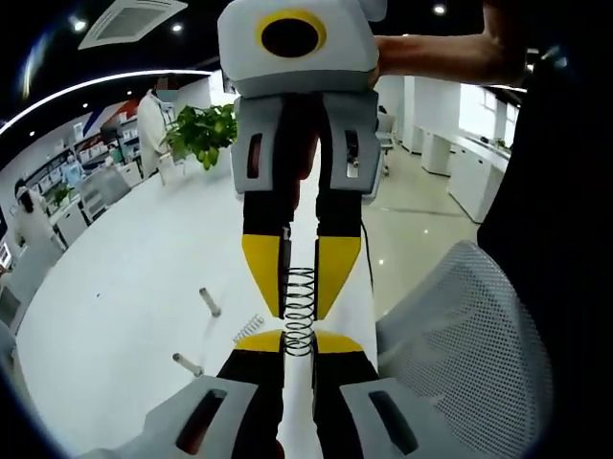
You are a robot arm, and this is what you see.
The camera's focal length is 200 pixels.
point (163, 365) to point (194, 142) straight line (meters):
0.703
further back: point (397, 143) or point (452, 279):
point (397, 143)
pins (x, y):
(210, 302)
